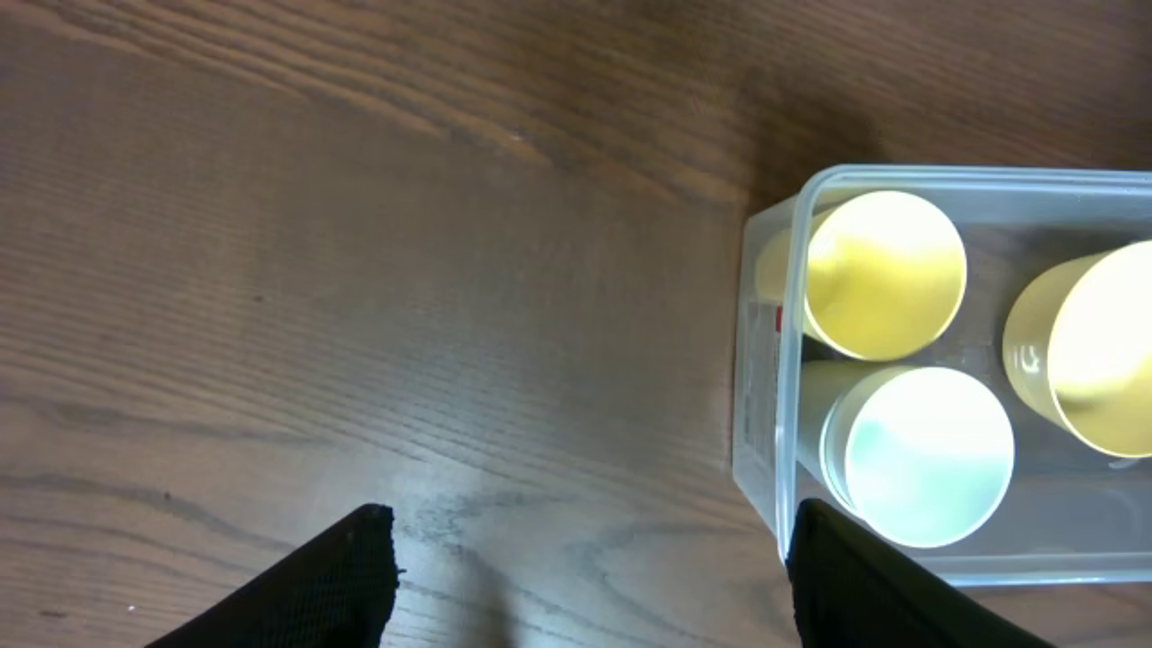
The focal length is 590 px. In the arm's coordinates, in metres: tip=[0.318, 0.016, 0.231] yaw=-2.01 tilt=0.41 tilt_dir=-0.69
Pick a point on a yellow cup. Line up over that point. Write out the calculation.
Yellow cup: at (1077, 330)
Going straight down, the gripper lands at: (531, 358)
Offset right in the picture ≈ 0.292 m
Offset up in the picture ≈ 0.022 m
Picture right, in the arm's axes = (cos(yaw), sin(yaw)) = (cos(-2.01), sin(-2.01)) = (-0.425, -0.905)
Picture up, in the arm's axes = (-sin(yaw), cos(yaw)) = (0.905, -0.425)
Move = offset right × picture right + offset up × picture up = 0.292 × (-0.425, -0.905) + 0.022 × (0.905, -0.425) = (-0.104, -0.274) m
Target = tip + move = (0.318, 0.016) + (-0.104, -0.274) = (0.214, -0.258) m
Distance to move = √((-0.104)² + (-0.274)²) = 0.293 m
Lined up already (within 0.02 m)? 0.293 ≥ 0.02, so no
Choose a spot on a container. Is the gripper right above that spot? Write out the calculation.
Container: at (1014, 231)
Going straight down, the gripper lands at: (531, 358)
Offset right in the picture ≈ 0.294 m
Offset up in the picture ≈ 0.080 m
Picture right, in the arm's axes = (cos(yaw), sin(yaw)) = (cos(-2.01), sin(-2.01)) = (-0.425, -0.905)
Picture up, in the arm's axes = (-sin(yaw), cos(yaw)) = (0.905, -0.425)
Move = offset right × picture right + offset up × picture up = 0.294 × (-0.425, -0.905) + 0.080 × (0.905, -0.425) = (-0.053, -0.300) m
Target = tip + move = (0.318, 0.016) + (-0.053, -0.300) = (0.265, -0.284) m
Distance to move = √((-0.053)² + (-0.300)²) = 0.305 m
Lined up (within 0.02 m)? 0.305 ≥ 0.02, so no
